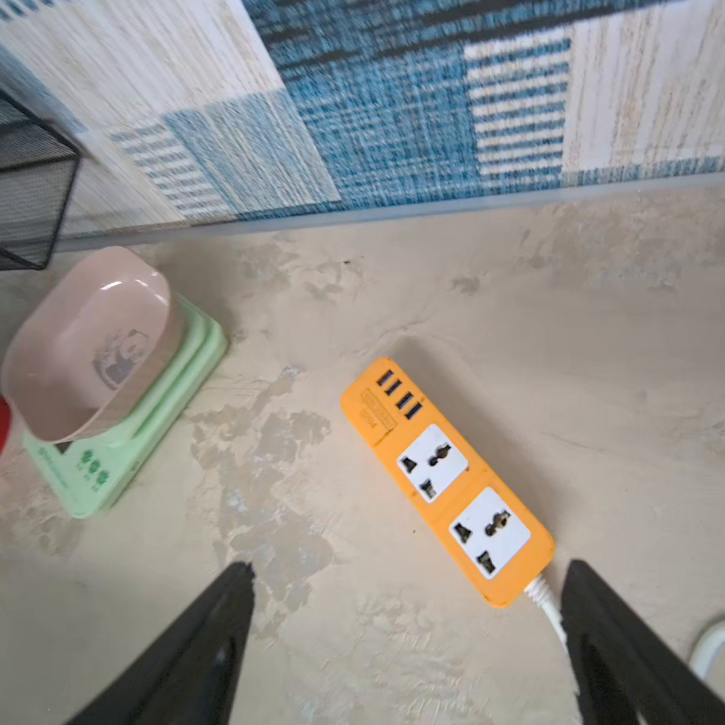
- I want to know the distance between the gripper fingertips and the scale located at (90, 469). Report lengths in mm.
- Approximately 367 mm
- how far do the fingers have to go forward to get to the orange power strip located at (496, 539)
Report lengths in mm.
- Approximately 102 mm
- How much do the fingers need to go left or right to get in line with the orange power strip located at (496, 539) (mm)?
- 49 mm right
